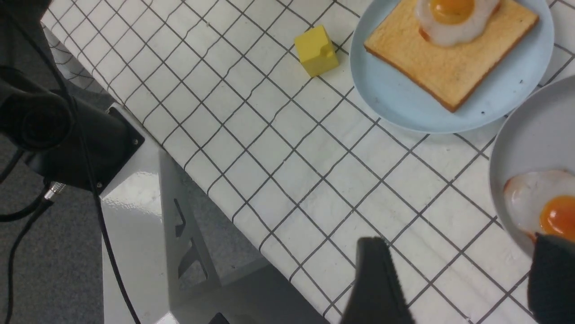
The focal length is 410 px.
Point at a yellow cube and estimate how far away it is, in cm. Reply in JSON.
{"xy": [314, 46], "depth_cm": 43.5}
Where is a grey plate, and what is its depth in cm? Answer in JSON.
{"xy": [533, 145], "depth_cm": 36.2}
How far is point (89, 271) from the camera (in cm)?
145.7
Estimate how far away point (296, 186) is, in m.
0.44
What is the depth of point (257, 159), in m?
0.46
